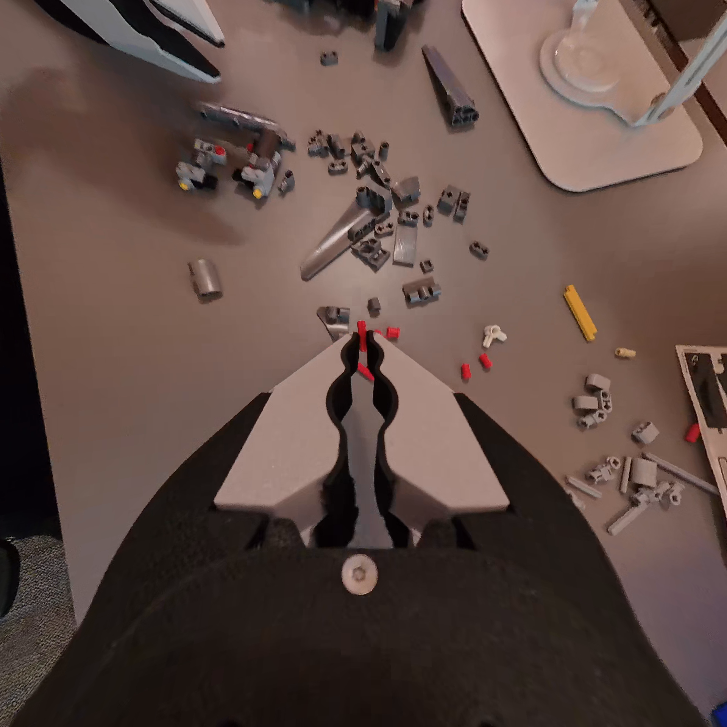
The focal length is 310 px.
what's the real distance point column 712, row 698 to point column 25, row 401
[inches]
21 inches
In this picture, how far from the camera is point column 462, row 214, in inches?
9 inches
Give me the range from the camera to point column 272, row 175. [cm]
22 centimeters
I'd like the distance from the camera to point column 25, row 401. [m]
0.26 meters
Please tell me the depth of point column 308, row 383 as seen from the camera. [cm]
10 centimeters
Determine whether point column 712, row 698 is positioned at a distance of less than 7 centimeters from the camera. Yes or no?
No
